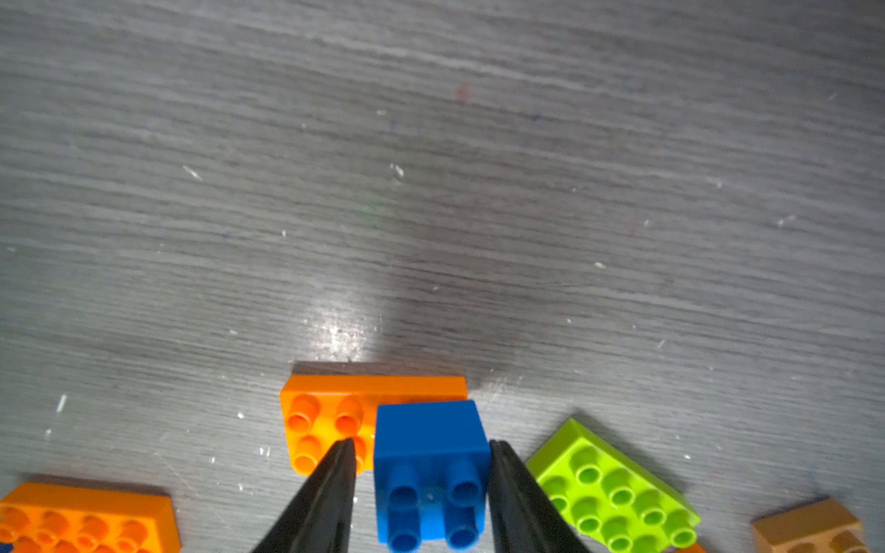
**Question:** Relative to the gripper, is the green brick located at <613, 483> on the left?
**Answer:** No.

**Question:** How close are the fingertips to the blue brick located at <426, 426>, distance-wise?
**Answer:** About 0.010 m.

